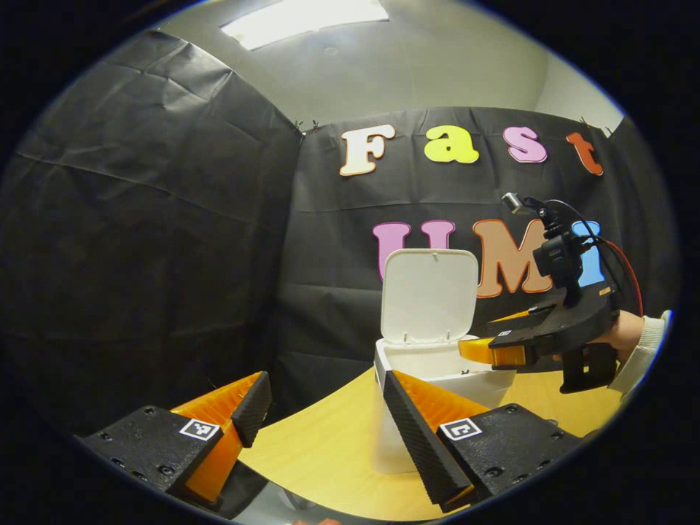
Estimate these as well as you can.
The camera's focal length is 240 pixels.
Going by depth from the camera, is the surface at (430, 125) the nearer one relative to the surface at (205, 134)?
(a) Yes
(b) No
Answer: (b)
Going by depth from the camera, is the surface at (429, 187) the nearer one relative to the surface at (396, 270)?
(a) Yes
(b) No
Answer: (b)
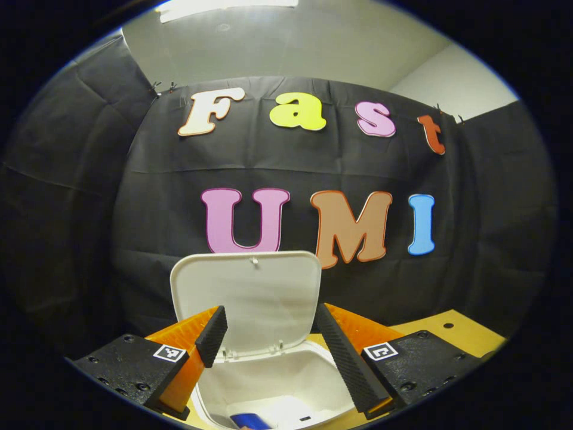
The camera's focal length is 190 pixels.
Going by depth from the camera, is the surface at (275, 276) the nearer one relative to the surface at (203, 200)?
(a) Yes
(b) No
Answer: (a)
